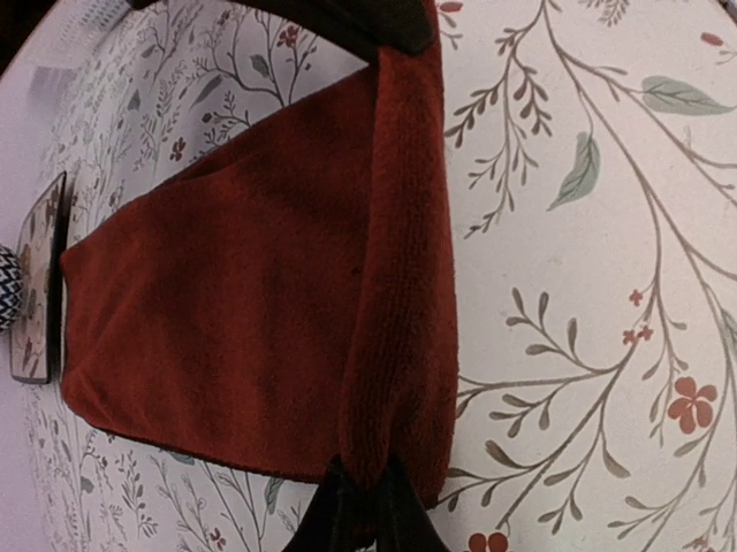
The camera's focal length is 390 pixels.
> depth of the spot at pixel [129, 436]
Roughly 18.4 centimeters.
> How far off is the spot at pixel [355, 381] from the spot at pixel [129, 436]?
About 17.8 centimeters.
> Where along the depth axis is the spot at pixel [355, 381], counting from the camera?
8.9 centimeters from the camera.
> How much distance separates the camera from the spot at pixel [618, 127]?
I'd estimate 9.9 centimeters.
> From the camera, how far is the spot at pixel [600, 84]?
Estimated at 10.3 centimeters.
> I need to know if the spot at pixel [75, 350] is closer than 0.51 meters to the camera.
yes
